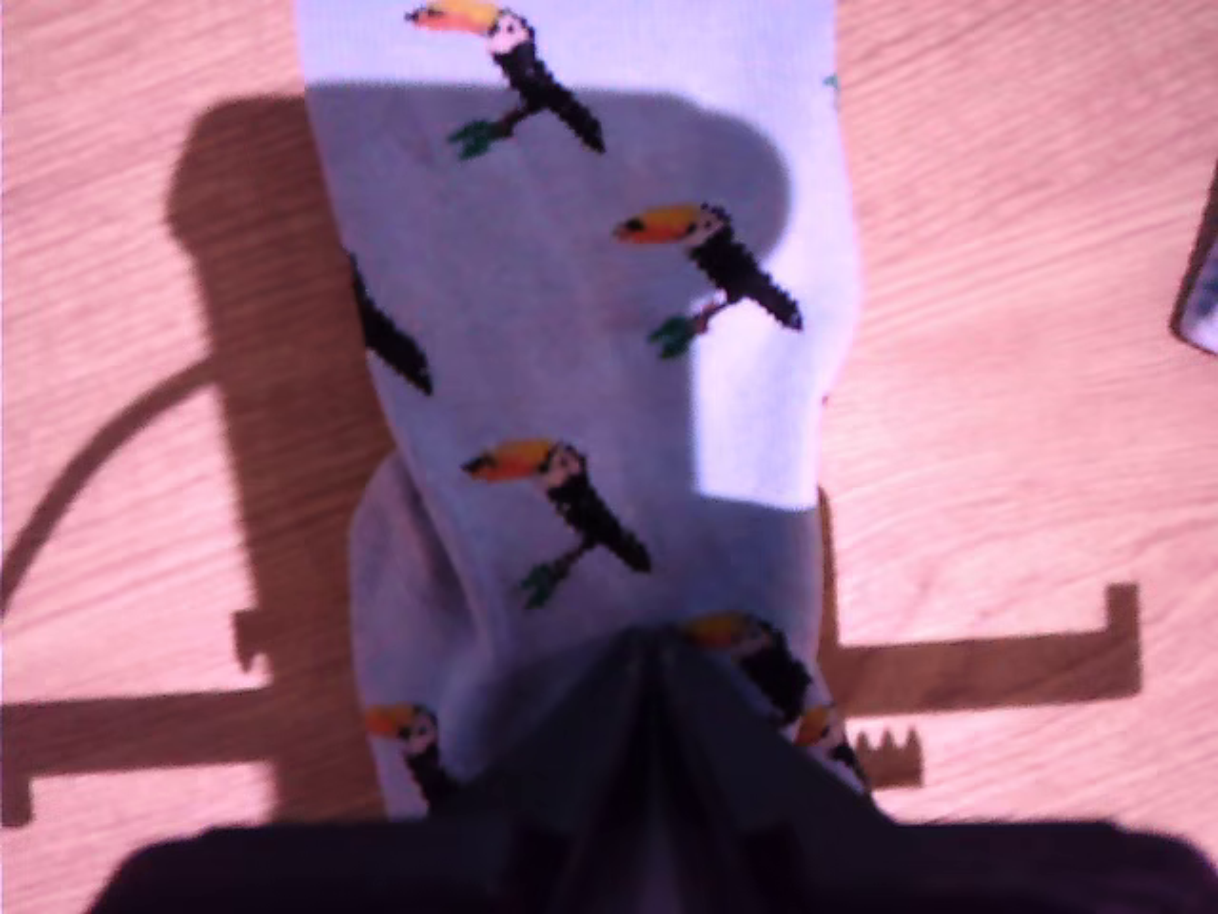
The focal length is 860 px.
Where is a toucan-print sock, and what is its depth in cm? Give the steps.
Pixel: (590, 198)
Edges: (384, 405), (834, 376)
Size in pixels = √((834 − 384)² + (405 − 376)²) = 451 px
Actual size ≈ 6.8 cm
Distance from the camera = focal length × actual size / size in pixels = 860 × 6.8 / 451 = 13.0 cm
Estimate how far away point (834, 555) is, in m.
0.14
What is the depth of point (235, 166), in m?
0.14
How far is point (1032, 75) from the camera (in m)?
0.14
